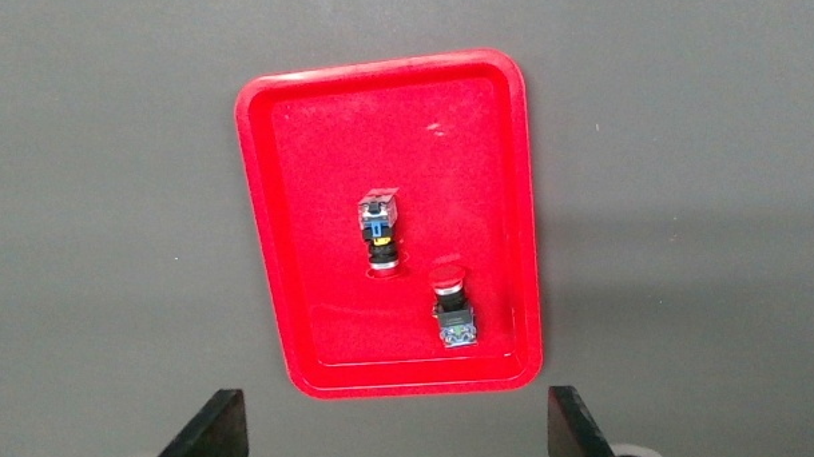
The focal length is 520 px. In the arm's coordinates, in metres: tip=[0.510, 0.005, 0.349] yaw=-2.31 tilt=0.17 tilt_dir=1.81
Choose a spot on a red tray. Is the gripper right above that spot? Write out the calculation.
Red tray: pixel (336, 140)
Where the gripper would land: (456, 206)
Offset right in the picture ≈ -0.117 m
Offset up in the picture ≈ 0.066 m
Picture right, in the arm's axes = (cos(yaw), sin(yaw)) = (cos(-2.31), sin(-2.31)) = (-0.674, -0.739)
Picture up, in the arm's axes = (-sin(yaw), cos(yaw)) = (0.739, -0.674)
Move = offset right × picture right + offset up × picture up = -0.117 × (-0.674, -0.739) + 0.066 × (0.739, -0.674) = (0.128, 0.042) m
Target = tip + move = (0.510, 0.005) + (0.128, 0.042) = (0.638, 0.047) m
Distance to move = √(0.128² + 0.042²) = 0.135 m
Lined up (within 0.02 m)? 0.135 ≥ 0.02, so no
